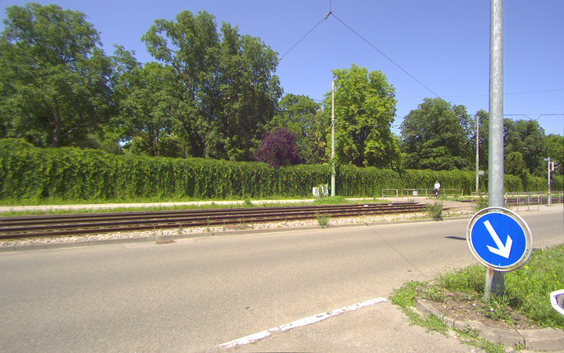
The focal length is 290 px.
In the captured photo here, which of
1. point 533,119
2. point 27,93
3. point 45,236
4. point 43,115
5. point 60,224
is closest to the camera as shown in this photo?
point 45,236

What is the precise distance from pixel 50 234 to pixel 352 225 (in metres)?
9.13

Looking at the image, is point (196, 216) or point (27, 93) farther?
point (27, 93)

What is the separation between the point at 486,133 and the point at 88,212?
4599cm

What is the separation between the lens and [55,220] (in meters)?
10.5

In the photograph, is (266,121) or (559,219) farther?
(266,121)

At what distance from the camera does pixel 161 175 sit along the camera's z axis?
1938cm

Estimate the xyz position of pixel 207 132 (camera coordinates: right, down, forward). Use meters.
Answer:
(-6.67, -3.90, 25.24)

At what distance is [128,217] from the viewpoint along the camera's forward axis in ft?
38.6

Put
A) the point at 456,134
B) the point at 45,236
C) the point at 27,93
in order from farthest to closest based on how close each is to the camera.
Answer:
the point at 456,134 → the point at 27,93 → the point at 45,236

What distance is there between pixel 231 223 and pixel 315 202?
32.8ft

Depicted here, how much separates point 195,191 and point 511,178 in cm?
5039

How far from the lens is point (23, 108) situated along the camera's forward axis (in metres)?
18.8

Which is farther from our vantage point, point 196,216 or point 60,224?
point 196,216

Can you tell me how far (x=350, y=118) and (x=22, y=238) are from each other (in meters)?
32.1

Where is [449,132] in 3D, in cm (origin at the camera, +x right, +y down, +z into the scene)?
(2341, -628, 4101)

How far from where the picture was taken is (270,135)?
2386cm

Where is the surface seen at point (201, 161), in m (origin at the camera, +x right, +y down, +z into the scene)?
(-5.94, -1.18, 20.91)

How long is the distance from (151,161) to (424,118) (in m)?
43.4

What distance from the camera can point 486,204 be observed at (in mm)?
14768

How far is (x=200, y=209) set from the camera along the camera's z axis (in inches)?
581

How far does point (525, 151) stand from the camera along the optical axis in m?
54.0

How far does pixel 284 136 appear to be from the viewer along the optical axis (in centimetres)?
2425
